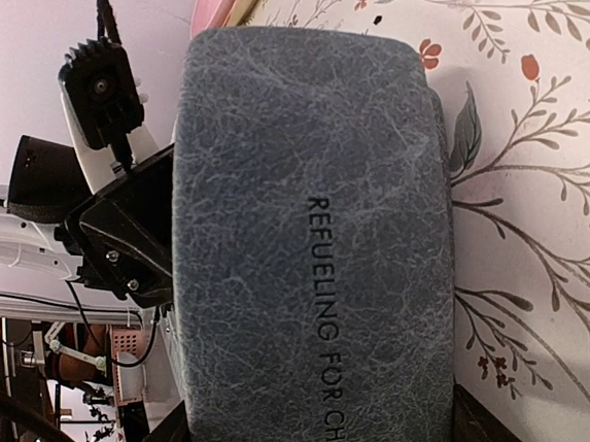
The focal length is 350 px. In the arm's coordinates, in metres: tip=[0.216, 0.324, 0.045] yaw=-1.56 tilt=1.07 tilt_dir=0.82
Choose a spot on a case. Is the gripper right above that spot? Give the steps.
Case: pixel (313, 240)
Where the gripper would land: (417, 382)
Gap right in the image ≈ 0.018 m, after correcting for the viewing angle (in raw pixels, the point is left of the landing spot)
Gap up in the image ≈ 0.045 m
Image right, in the arm's axes = (cos(yaw), sin(yaw)) = (cos(-1.56), sin(-1.56)) = (0.011, -1.000)
Image up, in the arm's axes = (-sin(yaw), cos(yaw)) = (1.000, 0.011)
Move = gap right × image right + gap up × image up = 0.018 × (0.011, -1.000) + 0.045 × (1.000, 0.011) = (0.045, -0.018) m
Goal = tip + move = (0.216, 0.324) + (0.045, -0.018) = (0.261, 0.306) m
Length of the move = √(0.045² + (-0.018)²) = 0.048 m
Lined up (within 0.02 m)? 0.048 ≥ 0.02, so no
